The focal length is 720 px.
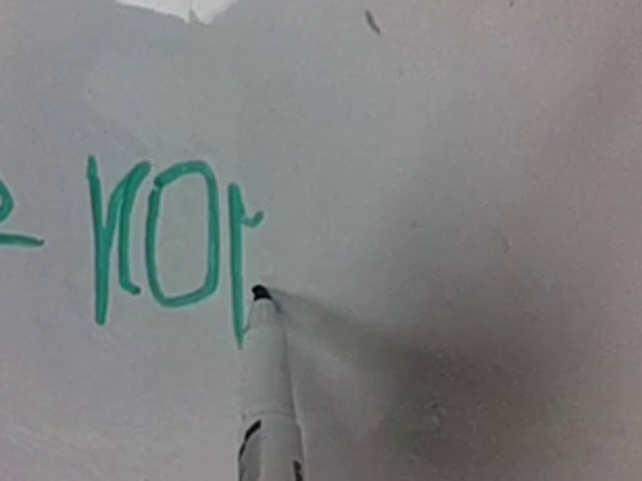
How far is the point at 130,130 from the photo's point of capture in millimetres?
123

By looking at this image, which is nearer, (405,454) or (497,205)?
(497,205)

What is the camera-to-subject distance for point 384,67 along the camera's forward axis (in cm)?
11.6

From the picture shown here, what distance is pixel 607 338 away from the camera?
134 millimetres

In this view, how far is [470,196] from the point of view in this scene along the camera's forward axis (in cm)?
12.4

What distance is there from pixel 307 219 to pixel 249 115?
0.84 inches

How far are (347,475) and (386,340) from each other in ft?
0.12

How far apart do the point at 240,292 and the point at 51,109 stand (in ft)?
0.16

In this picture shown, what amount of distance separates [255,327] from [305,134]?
0.118ft

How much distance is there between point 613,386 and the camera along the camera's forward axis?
5.44 inches

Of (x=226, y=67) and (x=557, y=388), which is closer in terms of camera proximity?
(x=226, y=67)

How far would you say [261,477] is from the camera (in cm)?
9.7

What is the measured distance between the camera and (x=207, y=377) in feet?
0.47

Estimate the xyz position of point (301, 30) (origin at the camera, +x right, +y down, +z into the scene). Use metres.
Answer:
(-0.003, -0.034, 0.114)

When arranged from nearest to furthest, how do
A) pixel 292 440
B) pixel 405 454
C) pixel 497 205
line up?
pixel 292 440 → pixel 497 205 → pixel 405 454

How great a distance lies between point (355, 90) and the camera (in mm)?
118

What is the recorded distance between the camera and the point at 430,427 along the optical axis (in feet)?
0.47

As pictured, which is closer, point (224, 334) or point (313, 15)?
point (313, 15)

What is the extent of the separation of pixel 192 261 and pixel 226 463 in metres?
0.05

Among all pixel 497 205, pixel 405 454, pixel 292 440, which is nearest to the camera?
pixel 292 440

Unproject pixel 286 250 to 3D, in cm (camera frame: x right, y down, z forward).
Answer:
(-0.6, 0.2, 13.1)

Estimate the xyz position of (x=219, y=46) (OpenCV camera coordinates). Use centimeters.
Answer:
(-1.7, -3.2, 11.6)
